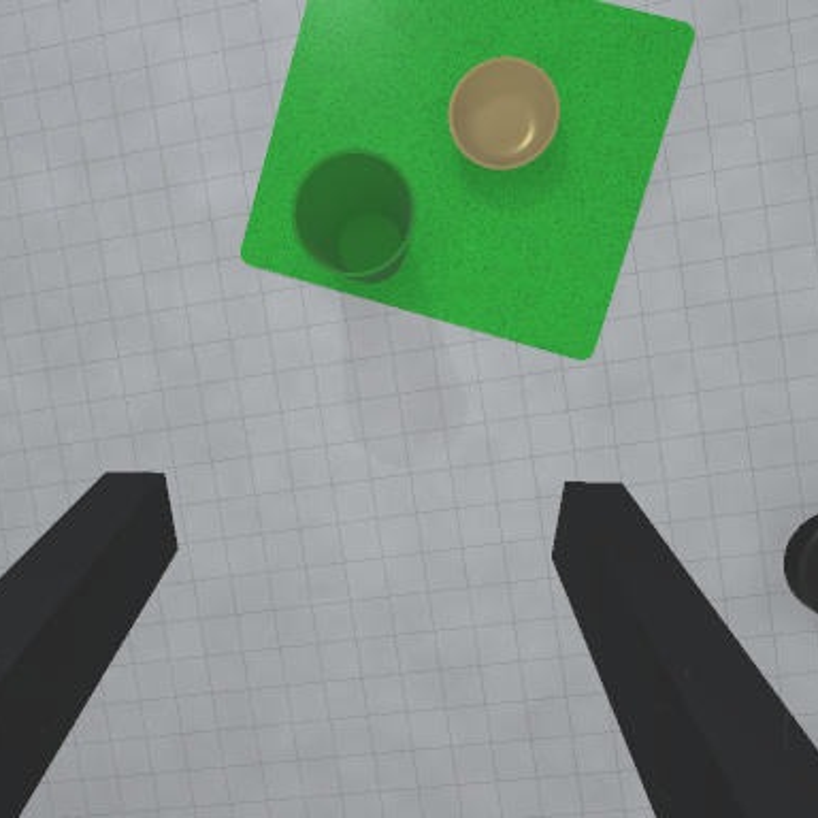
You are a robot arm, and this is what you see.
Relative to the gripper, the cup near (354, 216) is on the left.
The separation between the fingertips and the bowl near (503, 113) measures 40.9 cm.
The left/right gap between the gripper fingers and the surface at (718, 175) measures 26.4 cm to the right.
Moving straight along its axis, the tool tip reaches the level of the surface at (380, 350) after 32.2 cm.
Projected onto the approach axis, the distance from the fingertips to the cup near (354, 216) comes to 35.6 cm.
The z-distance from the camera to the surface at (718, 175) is 42.0 cm.
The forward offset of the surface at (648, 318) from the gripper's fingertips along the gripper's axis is 31.5 cm.
